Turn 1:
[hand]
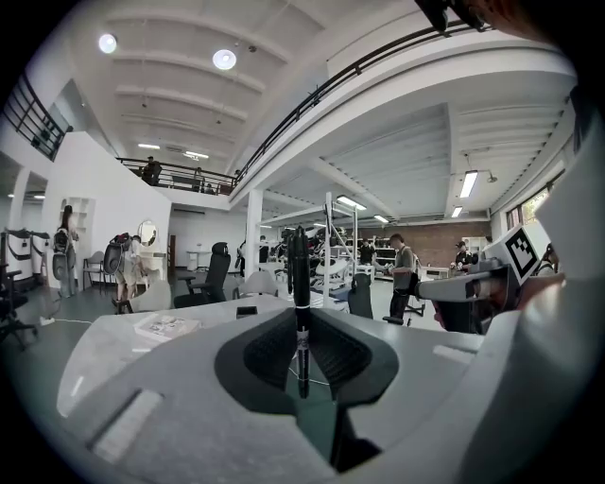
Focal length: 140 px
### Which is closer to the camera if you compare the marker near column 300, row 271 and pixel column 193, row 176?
marker near column 300, row 271

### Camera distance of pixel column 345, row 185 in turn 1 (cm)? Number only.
289

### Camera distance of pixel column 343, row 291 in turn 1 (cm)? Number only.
241

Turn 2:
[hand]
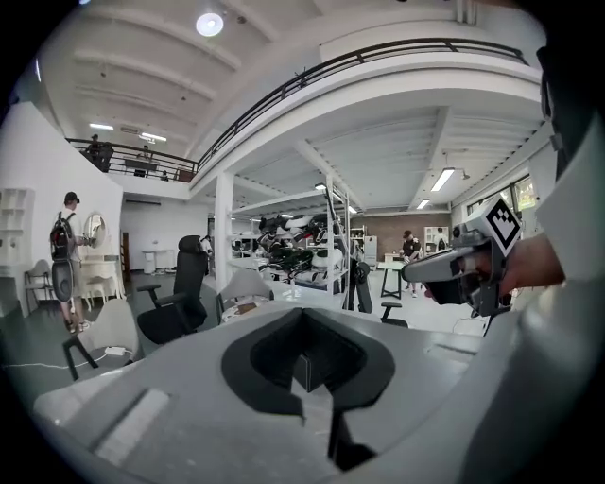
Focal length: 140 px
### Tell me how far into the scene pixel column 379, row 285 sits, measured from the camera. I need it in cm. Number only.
393

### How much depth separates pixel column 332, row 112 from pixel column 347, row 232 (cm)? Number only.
65

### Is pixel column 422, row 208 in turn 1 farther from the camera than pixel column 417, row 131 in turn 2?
yes

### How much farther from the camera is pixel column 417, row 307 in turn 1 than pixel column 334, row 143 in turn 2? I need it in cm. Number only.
70

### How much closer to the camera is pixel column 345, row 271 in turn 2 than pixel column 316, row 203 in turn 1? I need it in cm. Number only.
322

